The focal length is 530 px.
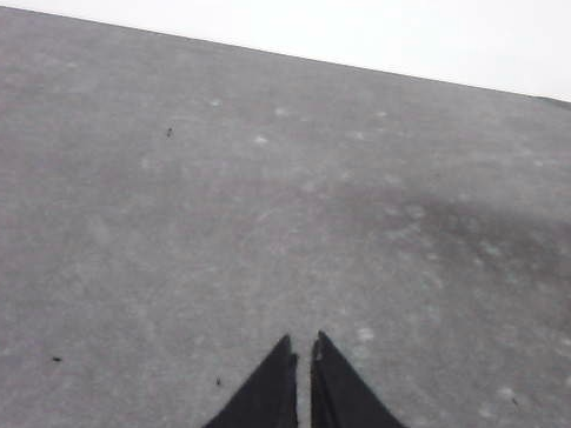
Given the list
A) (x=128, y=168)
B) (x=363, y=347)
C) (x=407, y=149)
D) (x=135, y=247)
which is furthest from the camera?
(x=407, y=149)

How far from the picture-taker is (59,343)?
256 millimetres

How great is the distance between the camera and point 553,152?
0.57m

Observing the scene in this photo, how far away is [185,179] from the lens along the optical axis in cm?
40.1

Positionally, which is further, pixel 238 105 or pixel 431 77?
pixel 431 77

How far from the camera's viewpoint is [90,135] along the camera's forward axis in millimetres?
434

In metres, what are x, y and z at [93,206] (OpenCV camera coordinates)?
(-0.125, -0.005, 0.353)

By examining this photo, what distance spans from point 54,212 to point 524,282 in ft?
1.01

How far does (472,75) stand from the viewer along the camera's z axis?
28.37 inches

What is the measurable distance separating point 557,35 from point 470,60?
0.11 metres

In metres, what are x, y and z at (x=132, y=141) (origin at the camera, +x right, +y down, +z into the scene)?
(-0.123, -0.058, 0.436)

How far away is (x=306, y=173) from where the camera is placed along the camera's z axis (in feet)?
1.44

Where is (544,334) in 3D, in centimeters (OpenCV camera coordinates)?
(15.4, 7.2, 31.4)

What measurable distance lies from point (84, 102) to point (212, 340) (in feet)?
0.99

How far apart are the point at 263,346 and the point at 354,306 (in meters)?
0.07

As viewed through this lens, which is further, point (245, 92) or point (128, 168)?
point (245, 92)

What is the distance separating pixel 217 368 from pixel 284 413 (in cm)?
17.5

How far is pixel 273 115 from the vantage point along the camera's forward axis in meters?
0.53

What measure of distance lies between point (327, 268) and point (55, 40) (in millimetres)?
449

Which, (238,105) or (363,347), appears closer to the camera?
(363,347)

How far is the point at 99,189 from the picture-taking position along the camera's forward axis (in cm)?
37.1

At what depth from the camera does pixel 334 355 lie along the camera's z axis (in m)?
0.12

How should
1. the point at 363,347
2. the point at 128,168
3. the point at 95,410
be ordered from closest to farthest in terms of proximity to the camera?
the point at 95,410 → the point at 363,347 → the point at 128,168
